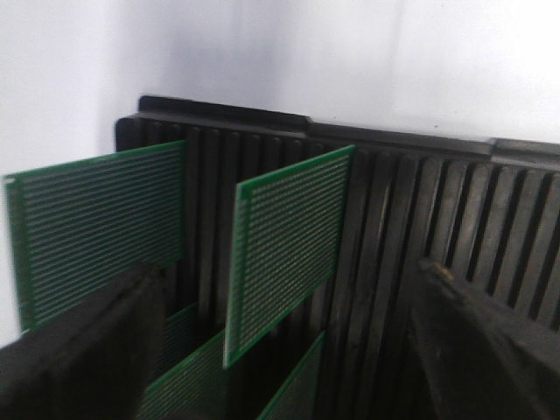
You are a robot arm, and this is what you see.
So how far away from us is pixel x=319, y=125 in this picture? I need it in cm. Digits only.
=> 20.9
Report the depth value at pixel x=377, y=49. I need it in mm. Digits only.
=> 204
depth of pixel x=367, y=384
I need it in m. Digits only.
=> 0.207
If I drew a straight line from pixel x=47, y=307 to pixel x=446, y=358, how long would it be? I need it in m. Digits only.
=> 0.136
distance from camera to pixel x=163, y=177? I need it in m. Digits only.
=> 0.189
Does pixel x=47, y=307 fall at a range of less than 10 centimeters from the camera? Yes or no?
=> No.
